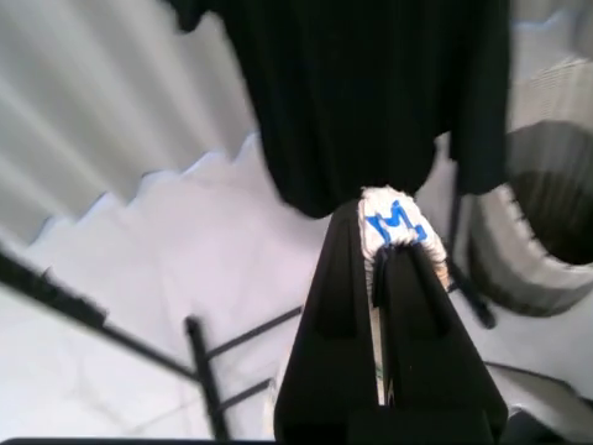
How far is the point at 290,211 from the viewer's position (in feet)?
4.298

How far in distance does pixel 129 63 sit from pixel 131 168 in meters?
0.391

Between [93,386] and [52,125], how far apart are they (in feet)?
2.385

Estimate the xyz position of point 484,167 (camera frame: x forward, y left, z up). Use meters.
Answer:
(0.438, -0.212, 0.062)

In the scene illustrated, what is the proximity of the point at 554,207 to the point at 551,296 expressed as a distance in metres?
0.375

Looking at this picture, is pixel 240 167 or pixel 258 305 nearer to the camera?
pixel 258 305

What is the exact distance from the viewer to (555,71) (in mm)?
836

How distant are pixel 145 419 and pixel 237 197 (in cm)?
70.3

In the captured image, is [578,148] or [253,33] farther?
[578,148]

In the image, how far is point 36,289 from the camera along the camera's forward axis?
0.593m

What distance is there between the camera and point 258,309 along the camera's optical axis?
1151mm

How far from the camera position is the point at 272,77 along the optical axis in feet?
1.716

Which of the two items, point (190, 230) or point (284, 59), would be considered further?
point (190, 230)

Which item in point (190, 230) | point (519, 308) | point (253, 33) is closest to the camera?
point (253, 33)

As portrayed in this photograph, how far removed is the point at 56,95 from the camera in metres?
1.159

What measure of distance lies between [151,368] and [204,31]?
37.19 inches

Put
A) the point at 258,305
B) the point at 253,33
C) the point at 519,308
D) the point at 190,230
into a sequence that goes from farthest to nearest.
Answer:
1. the point at 190,230
2. the point at 258,305
3. the point at 519,308
4. the point at 253,33

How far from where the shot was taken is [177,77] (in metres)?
1.228

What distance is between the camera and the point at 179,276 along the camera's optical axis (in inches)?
50.19

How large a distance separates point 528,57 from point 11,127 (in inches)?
67.76

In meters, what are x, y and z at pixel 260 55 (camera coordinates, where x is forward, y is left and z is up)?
(0.508, 0.044, 0.208)

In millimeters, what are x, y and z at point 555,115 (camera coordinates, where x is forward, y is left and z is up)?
(914, -619, 256)

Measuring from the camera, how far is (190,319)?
1.152 meters
